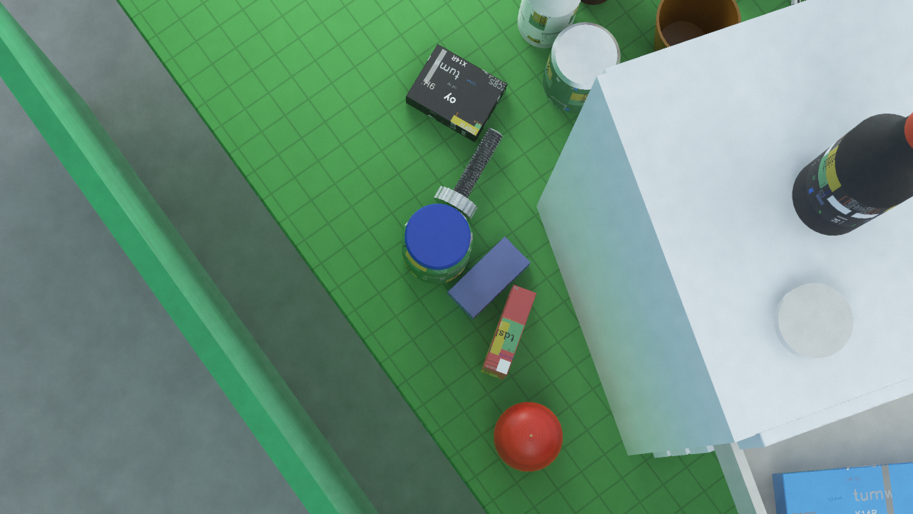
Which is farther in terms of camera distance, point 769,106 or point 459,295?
point 459,295

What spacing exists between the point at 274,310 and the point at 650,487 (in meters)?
0.85

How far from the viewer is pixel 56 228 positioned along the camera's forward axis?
2317 millimetres

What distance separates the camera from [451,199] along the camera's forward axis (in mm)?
1630

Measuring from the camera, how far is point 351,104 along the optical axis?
1.69 metres

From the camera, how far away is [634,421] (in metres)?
1.52

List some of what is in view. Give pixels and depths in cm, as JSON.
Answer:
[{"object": "jar", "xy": [436, 243], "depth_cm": 156.3}, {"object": "cap", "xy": [813, 321], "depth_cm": 110.6}]

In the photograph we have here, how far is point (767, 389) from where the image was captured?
1111 mm

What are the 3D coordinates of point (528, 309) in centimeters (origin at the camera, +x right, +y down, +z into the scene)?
(7.7, 5.5, 158.9)

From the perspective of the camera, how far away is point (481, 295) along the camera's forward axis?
5.383 ft

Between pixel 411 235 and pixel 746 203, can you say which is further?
pixel 411 235

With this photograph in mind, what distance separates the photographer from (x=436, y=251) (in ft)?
5.12

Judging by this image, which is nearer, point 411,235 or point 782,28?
point 782,28

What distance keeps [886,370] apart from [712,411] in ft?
0.43

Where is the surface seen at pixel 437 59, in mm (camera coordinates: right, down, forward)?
(-21, -219, 1672)

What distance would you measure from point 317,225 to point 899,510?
70.8 cm

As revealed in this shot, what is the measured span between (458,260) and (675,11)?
1.275 ft

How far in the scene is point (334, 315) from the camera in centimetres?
231.1
